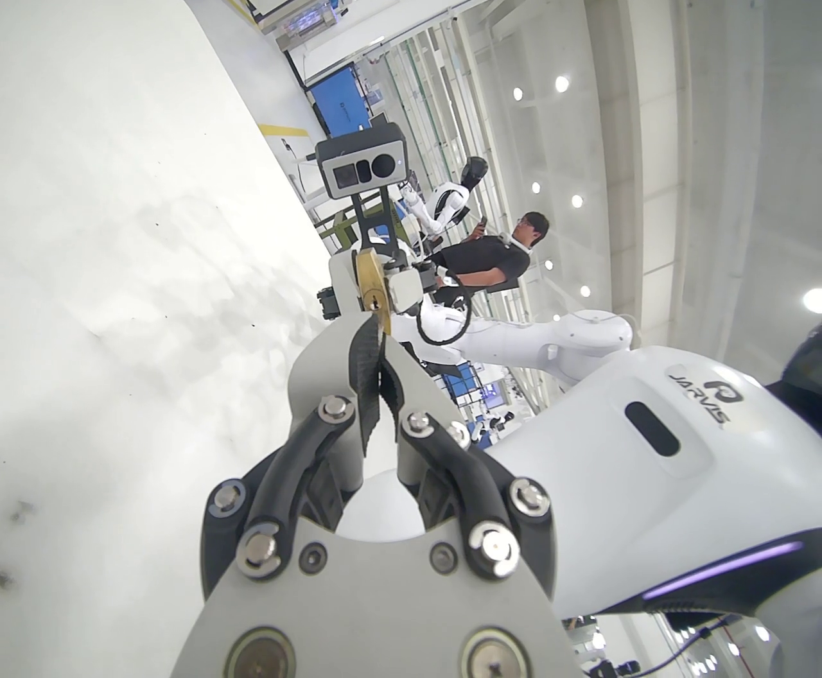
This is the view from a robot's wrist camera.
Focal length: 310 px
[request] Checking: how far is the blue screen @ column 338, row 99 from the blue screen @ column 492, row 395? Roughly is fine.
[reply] ~5466 mm
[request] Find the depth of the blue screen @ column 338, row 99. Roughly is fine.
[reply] ~4650 mm
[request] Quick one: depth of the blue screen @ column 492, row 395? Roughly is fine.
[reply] ~5426 mm
